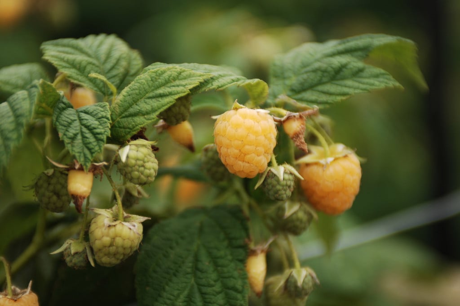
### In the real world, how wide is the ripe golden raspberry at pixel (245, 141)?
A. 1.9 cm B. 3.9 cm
A. 1.9 cm

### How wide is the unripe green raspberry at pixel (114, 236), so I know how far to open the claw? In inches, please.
0.6 in

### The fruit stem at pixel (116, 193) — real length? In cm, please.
1.8 cm

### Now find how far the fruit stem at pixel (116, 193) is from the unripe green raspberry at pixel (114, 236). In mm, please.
14 mm

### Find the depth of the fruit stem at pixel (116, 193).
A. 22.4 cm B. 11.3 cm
A. 22.4 cm

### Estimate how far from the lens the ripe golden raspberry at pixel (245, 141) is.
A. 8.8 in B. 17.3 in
A. 8.8 in

